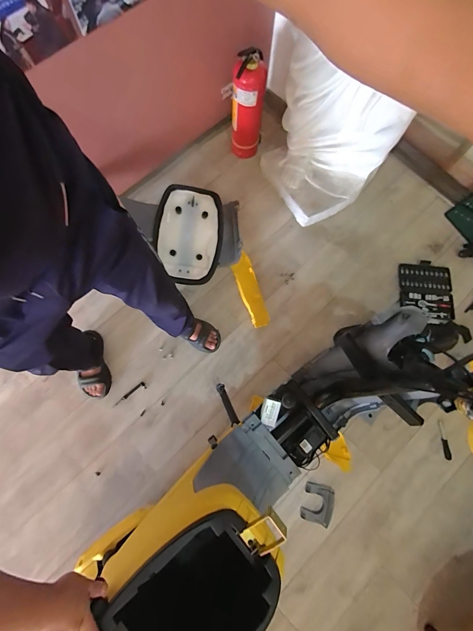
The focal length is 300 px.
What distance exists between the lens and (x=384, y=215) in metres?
1.405

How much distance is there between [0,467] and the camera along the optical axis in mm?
1186

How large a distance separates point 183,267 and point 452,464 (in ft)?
4.105

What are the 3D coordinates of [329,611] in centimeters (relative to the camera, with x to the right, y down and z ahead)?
(31.8, 101.0, 103.6)

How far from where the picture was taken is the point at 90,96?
140.7 centimetres

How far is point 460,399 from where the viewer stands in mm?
480

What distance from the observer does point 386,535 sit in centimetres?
110.6

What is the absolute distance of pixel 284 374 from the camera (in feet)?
4.090

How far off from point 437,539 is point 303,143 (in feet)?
5.116

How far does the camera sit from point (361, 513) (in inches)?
45.84

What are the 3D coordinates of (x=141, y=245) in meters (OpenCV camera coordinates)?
(-0.203, -0.150, 0.648)

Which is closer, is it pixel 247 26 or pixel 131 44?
pixel 247 26

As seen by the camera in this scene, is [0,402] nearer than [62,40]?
No

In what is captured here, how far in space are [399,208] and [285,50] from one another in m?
0.874

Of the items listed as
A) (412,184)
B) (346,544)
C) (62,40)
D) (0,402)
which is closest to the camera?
(62,40)

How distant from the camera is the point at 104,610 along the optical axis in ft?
1.692

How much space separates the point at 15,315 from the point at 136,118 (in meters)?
1.362

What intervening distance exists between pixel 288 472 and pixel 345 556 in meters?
0.514

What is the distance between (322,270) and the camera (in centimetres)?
136.6

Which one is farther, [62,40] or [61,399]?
[61,399]

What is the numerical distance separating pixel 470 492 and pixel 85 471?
1.387m

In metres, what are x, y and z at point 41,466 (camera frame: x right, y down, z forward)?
(-0.772, 0.597, 1.200)

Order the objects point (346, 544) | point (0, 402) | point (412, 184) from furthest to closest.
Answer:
point (412, 184) > point (0, 402) > point (346, 544)
